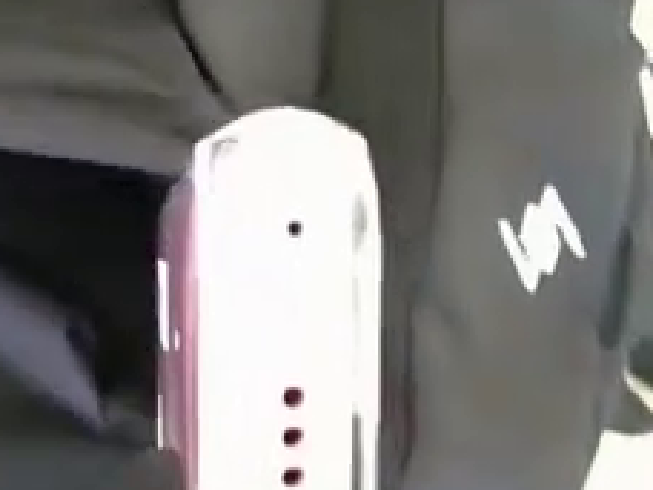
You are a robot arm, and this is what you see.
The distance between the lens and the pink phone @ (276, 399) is 2.7 inches.
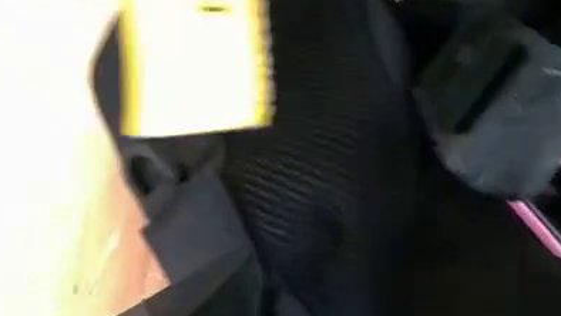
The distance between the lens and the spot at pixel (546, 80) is 3.5 inches.
